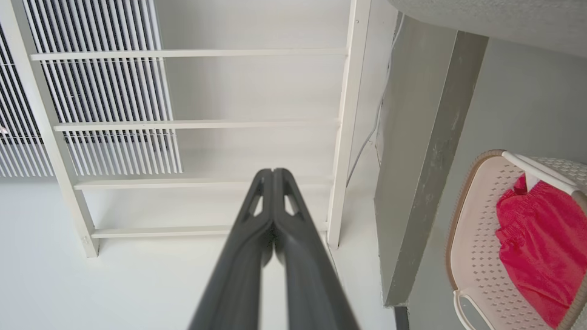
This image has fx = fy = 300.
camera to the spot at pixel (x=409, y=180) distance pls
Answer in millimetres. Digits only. 859
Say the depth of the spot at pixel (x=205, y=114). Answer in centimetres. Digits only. 103.2
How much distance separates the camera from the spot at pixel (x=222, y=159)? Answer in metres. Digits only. 1.127
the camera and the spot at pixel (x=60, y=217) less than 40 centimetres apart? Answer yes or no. No.
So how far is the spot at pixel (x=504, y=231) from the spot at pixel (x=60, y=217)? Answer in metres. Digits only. 1.276
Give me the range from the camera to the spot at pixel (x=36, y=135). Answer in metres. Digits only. 0.937
